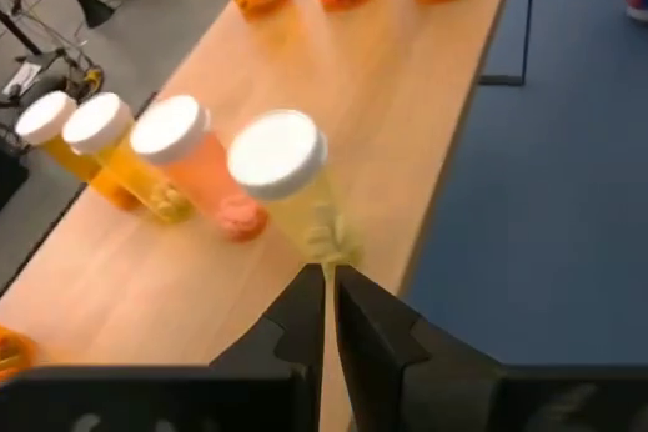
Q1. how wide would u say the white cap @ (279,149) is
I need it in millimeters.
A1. around 25 millimeters

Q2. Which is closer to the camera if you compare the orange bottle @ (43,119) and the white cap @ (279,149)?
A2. the white cap

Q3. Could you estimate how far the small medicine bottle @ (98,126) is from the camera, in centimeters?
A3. around 15.1 centimeters

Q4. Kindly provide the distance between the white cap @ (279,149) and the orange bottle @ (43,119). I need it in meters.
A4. around 0.124 meters

